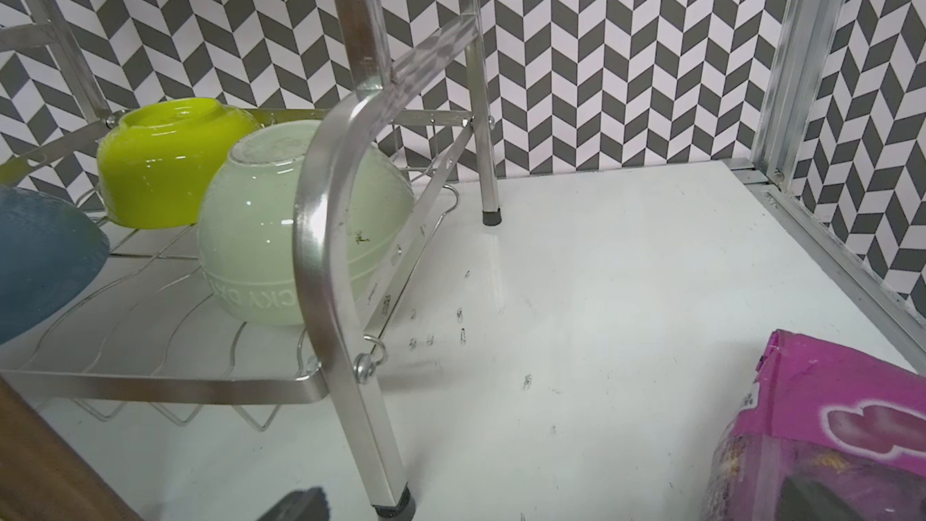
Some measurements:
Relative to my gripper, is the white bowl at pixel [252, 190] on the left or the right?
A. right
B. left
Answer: B. left
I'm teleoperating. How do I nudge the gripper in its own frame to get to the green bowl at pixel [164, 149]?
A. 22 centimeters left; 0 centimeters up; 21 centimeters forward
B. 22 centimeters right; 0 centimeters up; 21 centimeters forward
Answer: A. 22 centimeters left; 0 centimeters up; 21 centimeters forward
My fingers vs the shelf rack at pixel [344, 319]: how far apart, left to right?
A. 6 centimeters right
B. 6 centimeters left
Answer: B. 6 centimeters left
